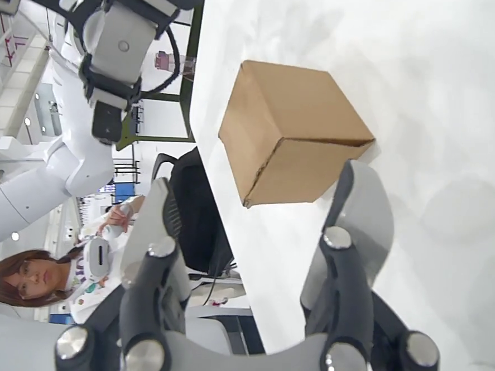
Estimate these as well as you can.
Do you know how wide the cardboard is? Tell me briefly. Answer: Roughly 11.0 cm.
